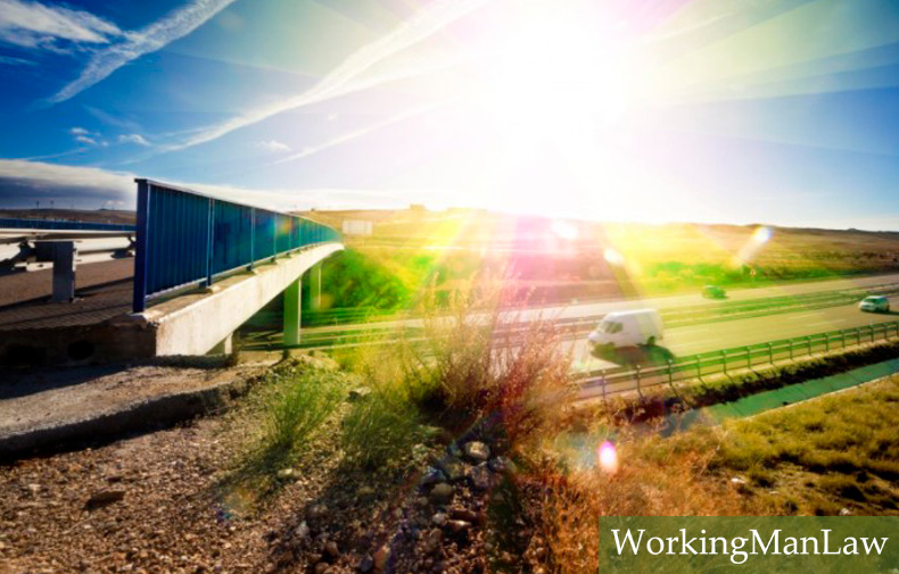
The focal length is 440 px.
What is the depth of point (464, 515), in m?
3.088
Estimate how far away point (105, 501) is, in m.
2.697
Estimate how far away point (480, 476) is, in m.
3.535
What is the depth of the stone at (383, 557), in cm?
263.9
